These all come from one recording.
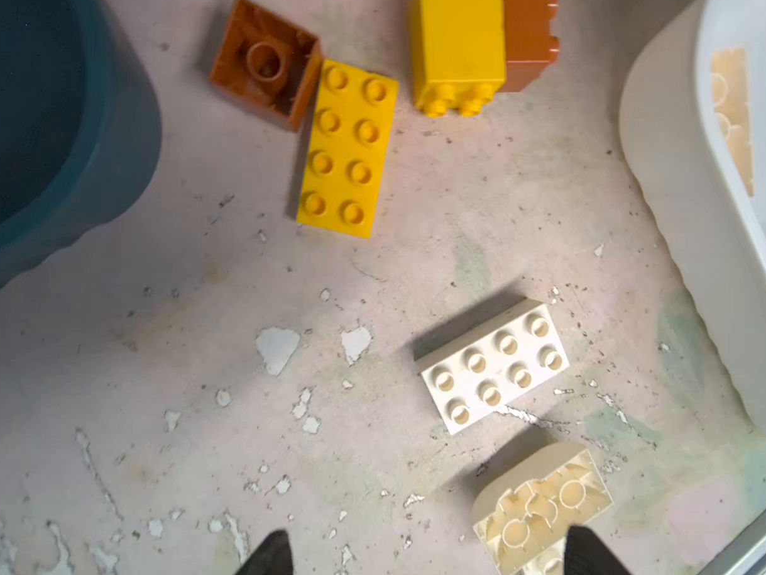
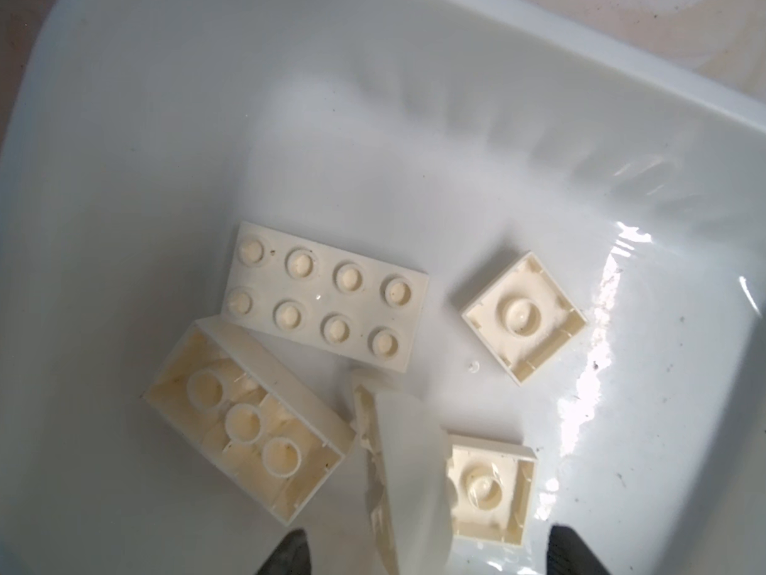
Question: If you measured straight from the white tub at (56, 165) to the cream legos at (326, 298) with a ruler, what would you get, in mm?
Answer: 72 mm

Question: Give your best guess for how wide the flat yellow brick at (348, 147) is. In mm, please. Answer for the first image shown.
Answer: 32 mm

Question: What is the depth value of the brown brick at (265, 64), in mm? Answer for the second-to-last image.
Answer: 162 mm

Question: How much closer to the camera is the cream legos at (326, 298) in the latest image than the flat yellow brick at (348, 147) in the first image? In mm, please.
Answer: 40 mm

